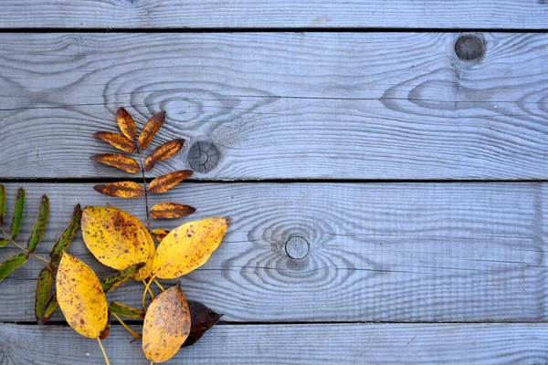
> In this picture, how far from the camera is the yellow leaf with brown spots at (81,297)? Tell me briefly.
Looks like 543 millimetres.
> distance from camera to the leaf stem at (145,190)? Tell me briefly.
Roughly 582 millimetres.
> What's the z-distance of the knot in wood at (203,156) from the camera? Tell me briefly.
About 592 millimetres from the camera.
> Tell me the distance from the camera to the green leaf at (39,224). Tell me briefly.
Depth: 572 millimetres.
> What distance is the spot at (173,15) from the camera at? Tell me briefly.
Roughly 601 millimetres from the viewpoint.
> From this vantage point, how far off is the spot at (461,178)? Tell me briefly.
595 millimetres.
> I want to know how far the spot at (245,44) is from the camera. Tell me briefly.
599 millimetres from the camera.
